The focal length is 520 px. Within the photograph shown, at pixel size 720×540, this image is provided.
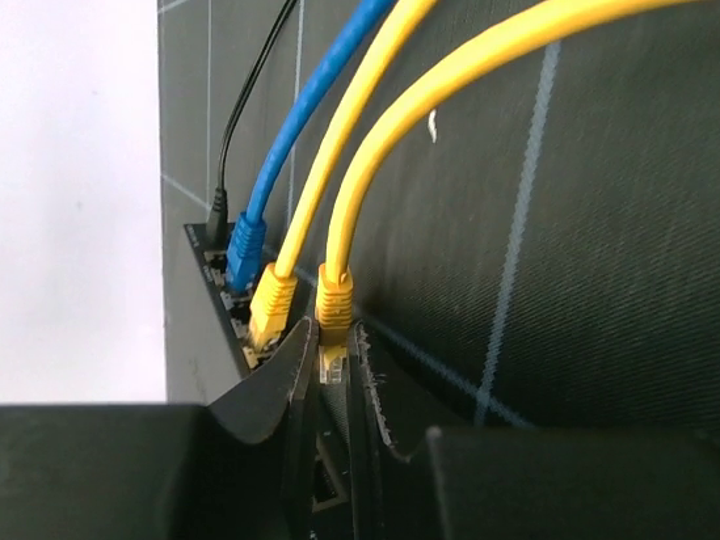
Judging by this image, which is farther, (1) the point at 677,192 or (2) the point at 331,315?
(2) the point at 331,315

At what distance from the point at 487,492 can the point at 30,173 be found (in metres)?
0.43

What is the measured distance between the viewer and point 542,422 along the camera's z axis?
101mm

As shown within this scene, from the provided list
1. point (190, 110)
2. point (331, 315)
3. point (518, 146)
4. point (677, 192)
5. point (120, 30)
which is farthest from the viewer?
point (120, 30)

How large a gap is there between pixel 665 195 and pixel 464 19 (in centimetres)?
5.7

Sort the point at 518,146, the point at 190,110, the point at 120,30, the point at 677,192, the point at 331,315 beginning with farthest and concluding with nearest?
the point at 120,30 > the point at 190,110 > the point at 331,315 > the point at 518,146 > the point at 677,192

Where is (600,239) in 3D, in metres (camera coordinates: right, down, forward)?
(0.040, -0.005, 0.087)

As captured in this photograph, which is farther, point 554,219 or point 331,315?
point 331,315

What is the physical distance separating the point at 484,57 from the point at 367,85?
37mm

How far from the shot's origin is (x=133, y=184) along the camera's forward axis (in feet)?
1.34

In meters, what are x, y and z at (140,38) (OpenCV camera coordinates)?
(-0.167, -0.176, 0.384)

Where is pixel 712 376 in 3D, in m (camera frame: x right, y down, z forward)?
(0.050, 0.015, 0.074)

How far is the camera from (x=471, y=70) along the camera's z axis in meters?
0.09

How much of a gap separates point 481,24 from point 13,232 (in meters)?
0.40

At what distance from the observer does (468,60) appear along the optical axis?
0.09 meters

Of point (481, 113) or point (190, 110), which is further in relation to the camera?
point (190, 110)

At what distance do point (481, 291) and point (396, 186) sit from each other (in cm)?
3.8

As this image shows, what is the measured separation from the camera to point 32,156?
369 mm

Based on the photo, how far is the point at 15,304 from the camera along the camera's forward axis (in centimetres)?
39.3

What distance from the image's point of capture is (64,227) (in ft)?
1.29

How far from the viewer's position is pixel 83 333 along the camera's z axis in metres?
0.43

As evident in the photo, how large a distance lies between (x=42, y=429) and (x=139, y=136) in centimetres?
41.5

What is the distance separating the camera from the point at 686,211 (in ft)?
0.25
